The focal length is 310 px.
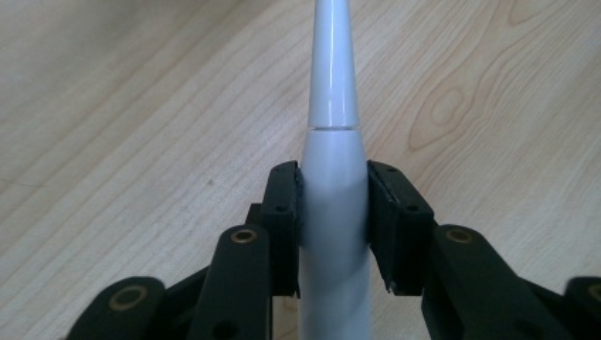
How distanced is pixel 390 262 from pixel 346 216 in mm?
19

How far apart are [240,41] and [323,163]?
0.101 metres

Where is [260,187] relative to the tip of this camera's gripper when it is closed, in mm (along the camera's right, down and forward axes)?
(-29, 1, 36)

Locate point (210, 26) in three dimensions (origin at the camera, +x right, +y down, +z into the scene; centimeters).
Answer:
(-4.7, -7.5, 15.9)

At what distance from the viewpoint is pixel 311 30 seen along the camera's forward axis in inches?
6.42

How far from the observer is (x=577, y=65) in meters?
0.173

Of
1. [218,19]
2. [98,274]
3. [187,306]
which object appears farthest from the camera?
[218,19]

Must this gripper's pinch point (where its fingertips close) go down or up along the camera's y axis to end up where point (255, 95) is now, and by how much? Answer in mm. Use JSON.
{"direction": "up", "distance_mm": 45}

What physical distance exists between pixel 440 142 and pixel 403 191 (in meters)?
0.091

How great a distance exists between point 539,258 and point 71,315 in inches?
8.85

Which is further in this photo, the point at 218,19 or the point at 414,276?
the point at 218,19

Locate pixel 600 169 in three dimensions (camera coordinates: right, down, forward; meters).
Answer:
(0.162, -0.001, 0.165)

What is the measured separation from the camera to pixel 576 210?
0.161 meters

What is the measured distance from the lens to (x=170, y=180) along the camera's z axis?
0.146 metres

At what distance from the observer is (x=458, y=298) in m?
0.056

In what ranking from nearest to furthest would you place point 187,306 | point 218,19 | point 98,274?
point 187,306 → point 98,274 → point 218,19

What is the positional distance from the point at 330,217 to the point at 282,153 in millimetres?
67

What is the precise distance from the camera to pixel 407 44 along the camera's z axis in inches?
6.56

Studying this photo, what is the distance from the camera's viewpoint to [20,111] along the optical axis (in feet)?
0.477

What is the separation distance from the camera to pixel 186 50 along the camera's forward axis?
0.156 m

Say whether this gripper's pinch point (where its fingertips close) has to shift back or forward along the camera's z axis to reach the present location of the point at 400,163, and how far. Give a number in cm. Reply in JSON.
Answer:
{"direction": "forward", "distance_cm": 4.3}

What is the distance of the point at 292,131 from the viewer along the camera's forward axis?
0.155 metres

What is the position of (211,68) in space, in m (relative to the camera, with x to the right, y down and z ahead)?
(-0.045, -0.052, 0.156)

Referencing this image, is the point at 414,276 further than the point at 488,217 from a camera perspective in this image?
No

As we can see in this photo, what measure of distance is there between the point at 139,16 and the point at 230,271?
0.506 feet

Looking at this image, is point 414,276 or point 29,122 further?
point 29,122

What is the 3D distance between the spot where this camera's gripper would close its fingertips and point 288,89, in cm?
6.7
